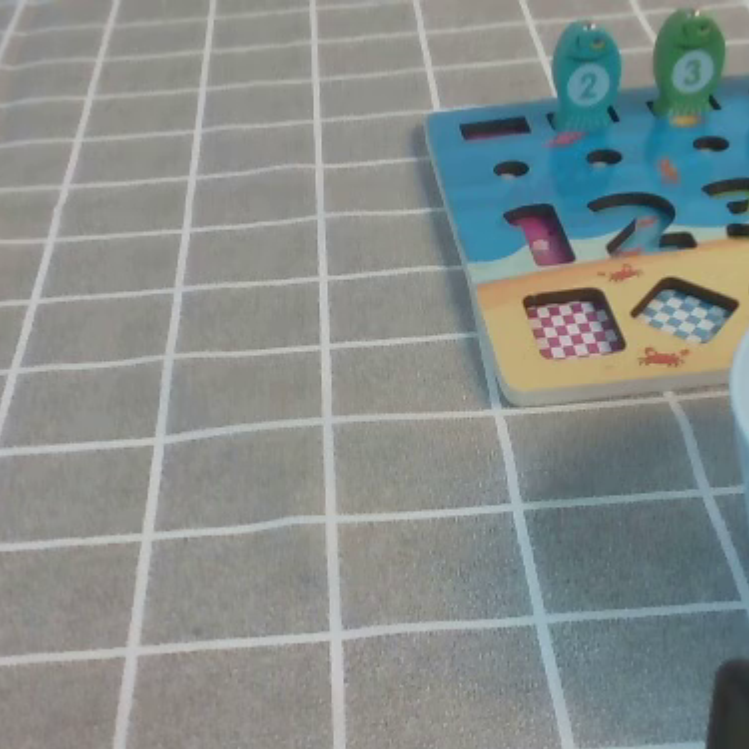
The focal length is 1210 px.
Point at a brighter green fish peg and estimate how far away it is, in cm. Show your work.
Position in the image: (690, 54)
Edge pixels: (654, 62), (724, 62)
Span in the image = 724 - 654 = 70 px
Actual span ≈ 2.5 cm
Depth = focal length * actual span / span in the image = 1210 * 2.5 / 70 = 43.2 cm
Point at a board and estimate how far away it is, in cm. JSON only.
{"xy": [626, 248], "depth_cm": 38.6}
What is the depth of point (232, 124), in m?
0.49
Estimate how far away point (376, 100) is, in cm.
49.3
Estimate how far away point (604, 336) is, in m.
0.35
